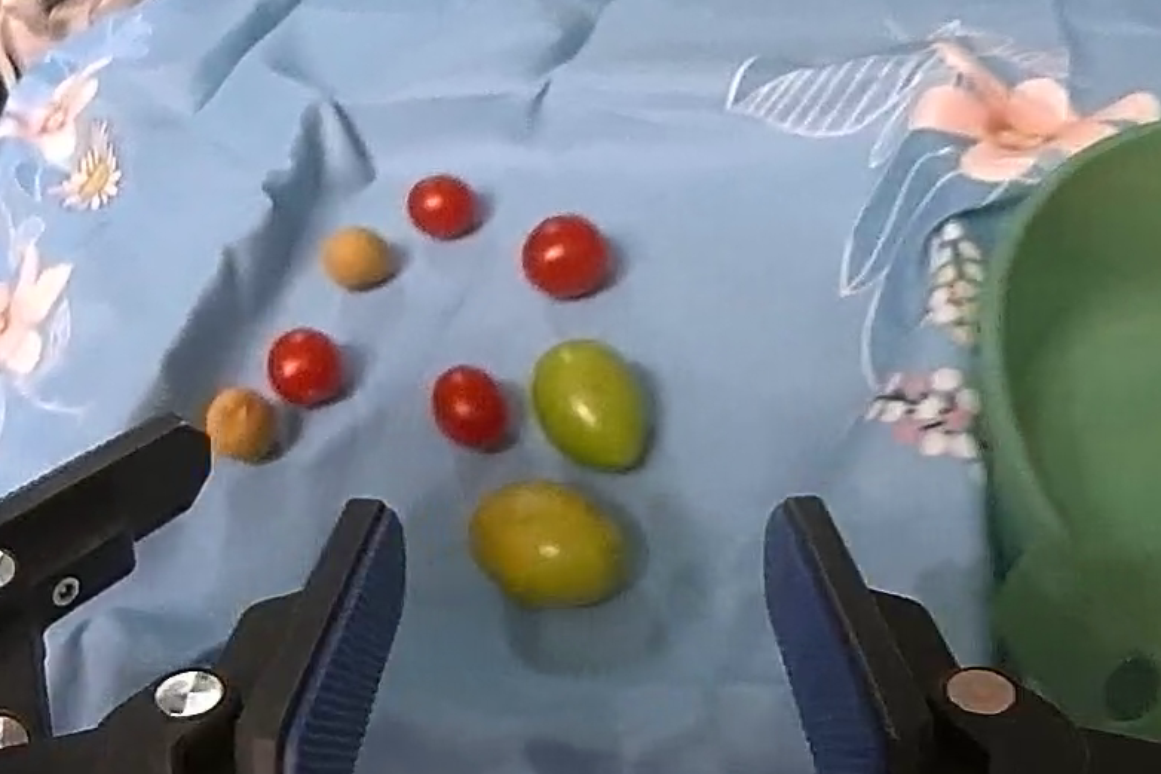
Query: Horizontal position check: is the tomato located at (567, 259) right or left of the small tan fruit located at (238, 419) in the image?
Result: right
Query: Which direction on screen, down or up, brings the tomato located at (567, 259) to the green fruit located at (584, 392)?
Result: down
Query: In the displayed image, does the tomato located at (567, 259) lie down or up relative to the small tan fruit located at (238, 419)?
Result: up
